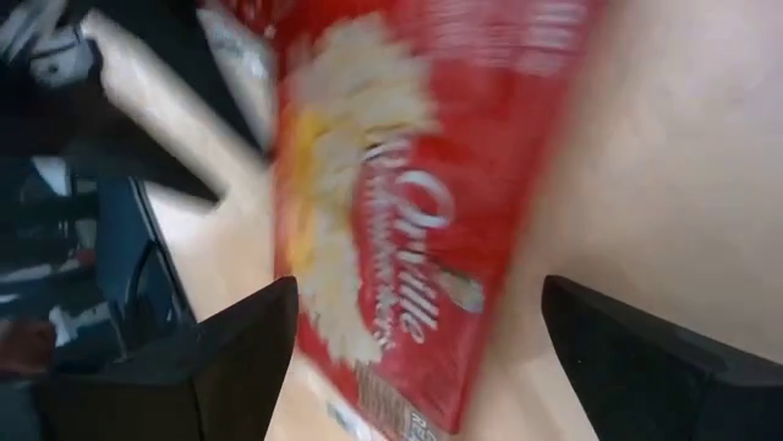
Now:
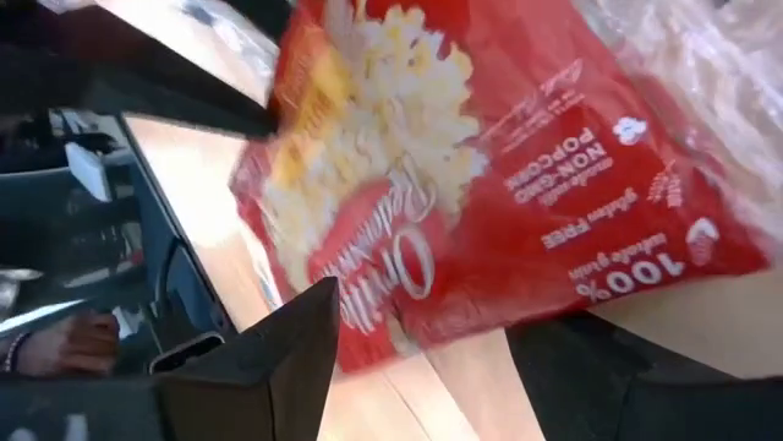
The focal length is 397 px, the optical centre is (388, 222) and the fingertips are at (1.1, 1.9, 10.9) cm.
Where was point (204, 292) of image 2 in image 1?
[176, 296]
